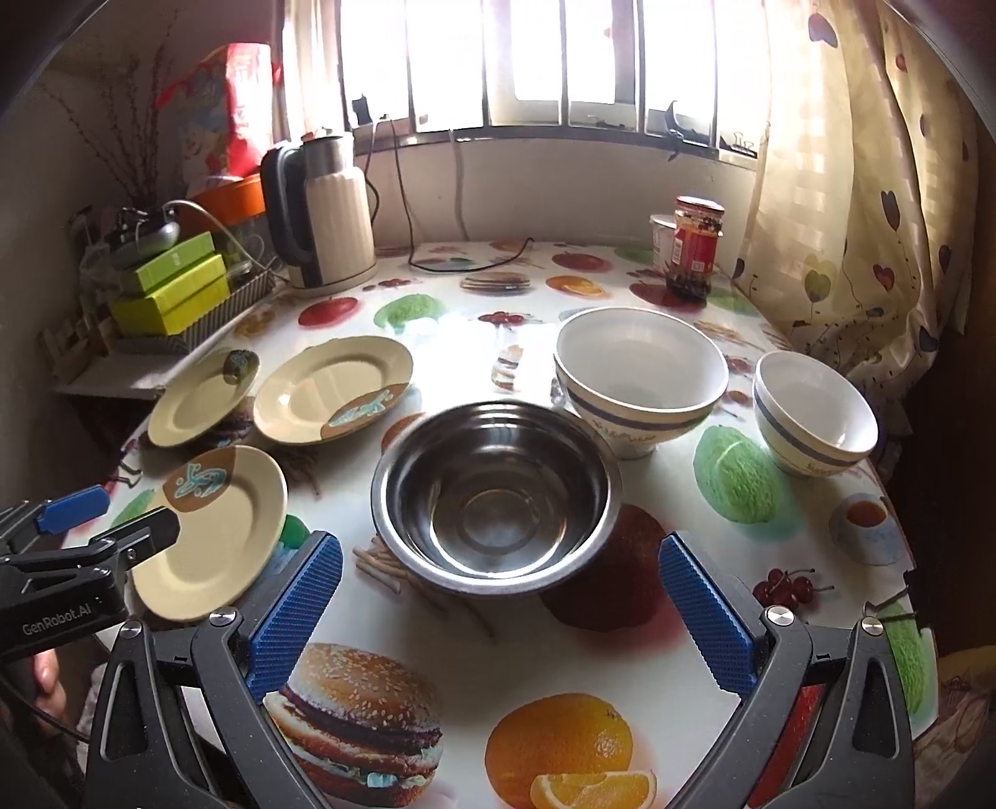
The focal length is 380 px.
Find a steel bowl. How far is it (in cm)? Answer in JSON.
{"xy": [492, 498], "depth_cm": 22.5}
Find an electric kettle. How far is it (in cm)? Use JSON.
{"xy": [312, 183], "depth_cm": 39.1}
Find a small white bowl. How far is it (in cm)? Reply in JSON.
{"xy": [641, 374], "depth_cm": 26.1}
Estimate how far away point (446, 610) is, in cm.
17.1
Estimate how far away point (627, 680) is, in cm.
14.9
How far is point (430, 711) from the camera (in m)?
0.13
